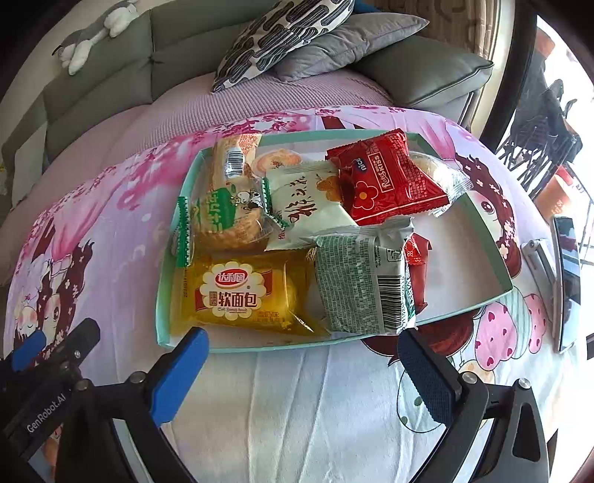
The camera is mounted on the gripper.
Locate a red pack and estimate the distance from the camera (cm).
<386, 182>, 13.9 cm
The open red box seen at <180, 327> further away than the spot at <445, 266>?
I can't see the open red box here.
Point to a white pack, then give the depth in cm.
<304, 200>, 16.0 cm
